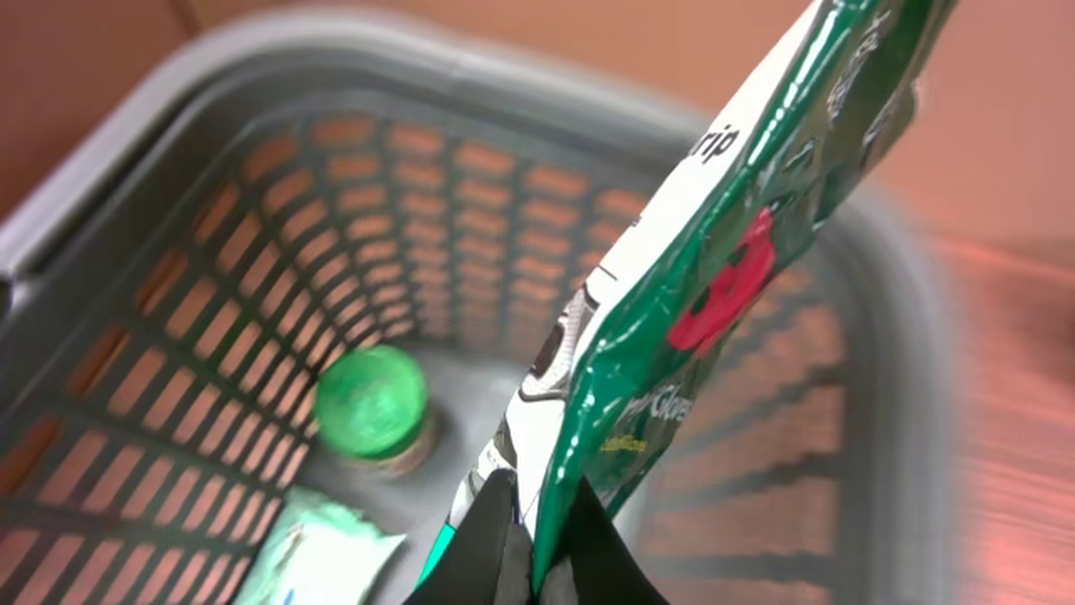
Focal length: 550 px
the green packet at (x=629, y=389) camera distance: 92 mm
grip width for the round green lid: 65 mm
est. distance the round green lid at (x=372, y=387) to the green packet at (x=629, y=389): 261 mm
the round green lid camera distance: 324 mm
